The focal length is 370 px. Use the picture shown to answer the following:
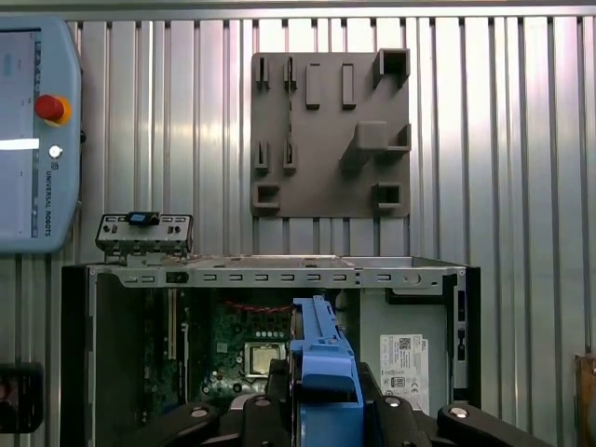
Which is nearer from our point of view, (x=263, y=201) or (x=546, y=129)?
(x=263, y=201)

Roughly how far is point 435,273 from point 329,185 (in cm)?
20.5

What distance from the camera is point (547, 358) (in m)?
0.483

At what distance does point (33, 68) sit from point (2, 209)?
0.179 m

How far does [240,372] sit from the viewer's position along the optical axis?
1.511 feet

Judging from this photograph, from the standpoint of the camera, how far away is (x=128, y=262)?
357 mm

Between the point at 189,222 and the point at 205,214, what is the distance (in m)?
0.130

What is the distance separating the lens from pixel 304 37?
0.491m

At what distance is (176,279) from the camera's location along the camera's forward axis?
1.021 ft

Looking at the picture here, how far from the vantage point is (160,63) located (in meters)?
0.490

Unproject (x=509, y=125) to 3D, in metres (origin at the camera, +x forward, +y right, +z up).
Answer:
(0.490, 0.284, 0.138)

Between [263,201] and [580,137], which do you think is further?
[580,137]

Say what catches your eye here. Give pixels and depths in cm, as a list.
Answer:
- white sticker (405, 358): 32.4 cm
- pendant (28, 140): 44.8 cm
- red button (49, 109): 42.6 cm

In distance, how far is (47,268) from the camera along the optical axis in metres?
0.483

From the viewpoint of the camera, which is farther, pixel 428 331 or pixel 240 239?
pixel 240 239

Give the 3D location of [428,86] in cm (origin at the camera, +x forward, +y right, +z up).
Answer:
(49.0, 17.5, 19.0)

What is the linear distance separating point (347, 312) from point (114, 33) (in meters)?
0.477

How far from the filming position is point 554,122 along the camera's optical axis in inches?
19.30
